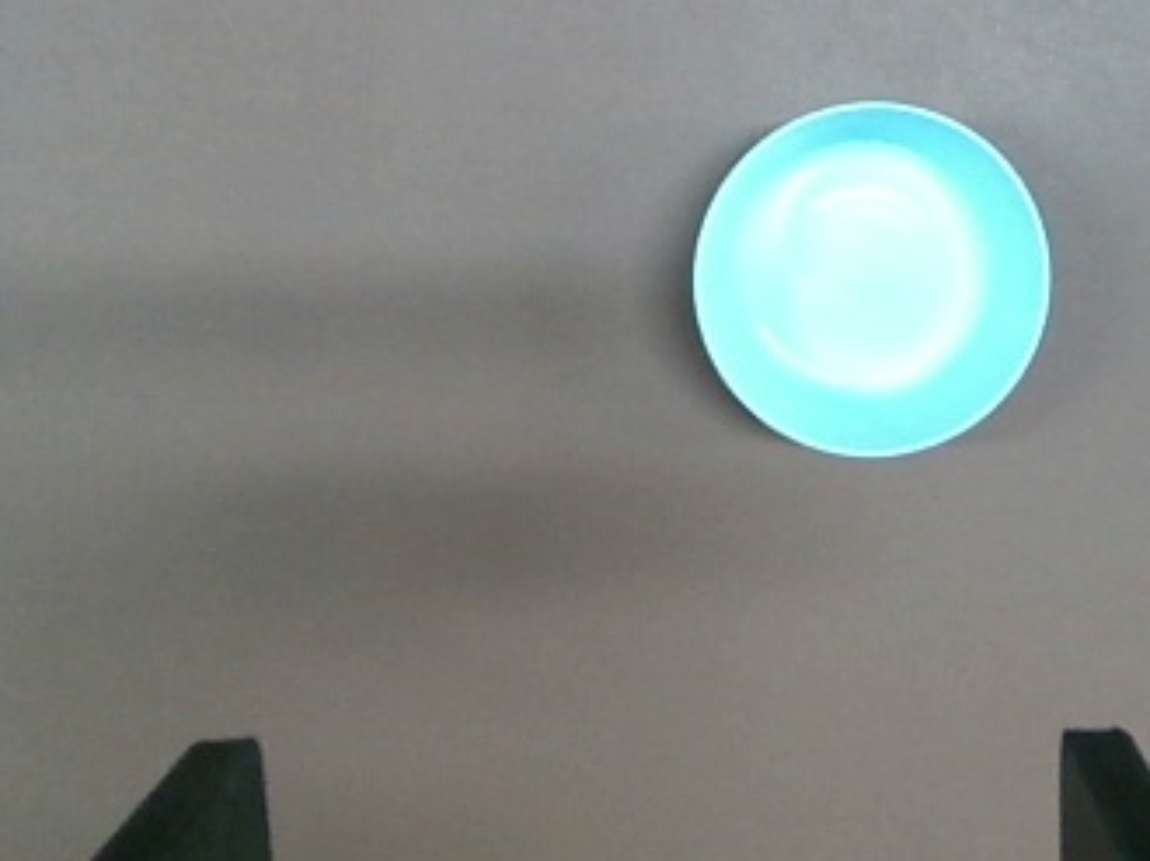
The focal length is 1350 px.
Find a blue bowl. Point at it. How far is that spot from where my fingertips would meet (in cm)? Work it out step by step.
Where the fingertips would meet: pixel (665, 761), depth: about 16.4 cm
Blue bowl: pixel (872, 245), depth: about 48.5 cm
Ahead = object depth - fingertip depth = 48.5 - 16.4 = 32.1 cm
Right of the fingertips: about 5.3 cm
Down from the fingertips: about -6.9 cm
Distance = sqrt(ahead^2 + right^2 + down^2) = sqrt(32.1^2 + 5.3^2 + (-6.9)^2) = 33.3 cm
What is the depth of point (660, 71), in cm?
48.4
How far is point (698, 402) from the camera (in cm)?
49.4
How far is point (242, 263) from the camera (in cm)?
48.7
